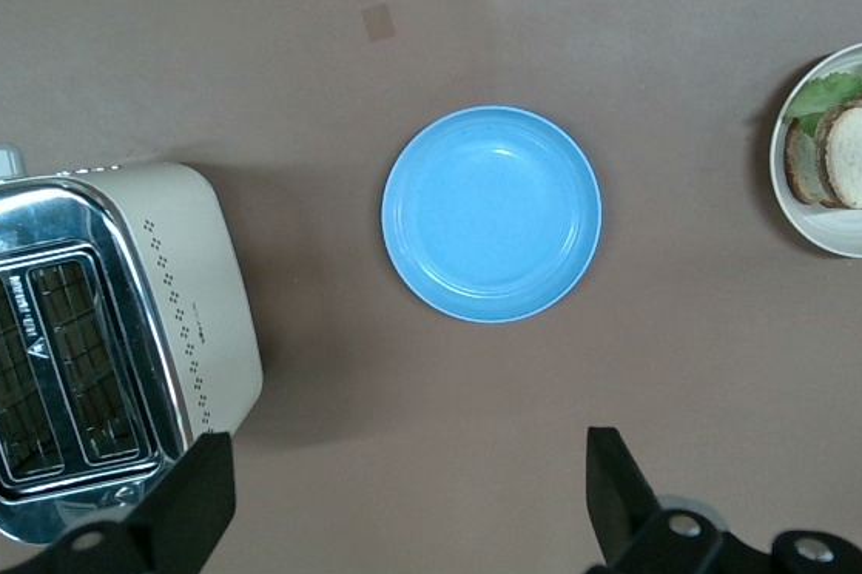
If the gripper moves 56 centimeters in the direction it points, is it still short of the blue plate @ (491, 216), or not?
No
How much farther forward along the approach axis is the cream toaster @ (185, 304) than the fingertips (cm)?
26.4
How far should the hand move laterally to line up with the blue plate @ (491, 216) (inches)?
right 1.8
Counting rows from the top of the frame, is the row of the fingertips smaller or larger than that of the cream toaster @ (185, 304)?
Larger
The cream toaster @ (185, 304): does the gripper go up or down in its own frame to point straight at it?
down
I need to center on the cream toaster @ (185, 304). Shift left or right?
left
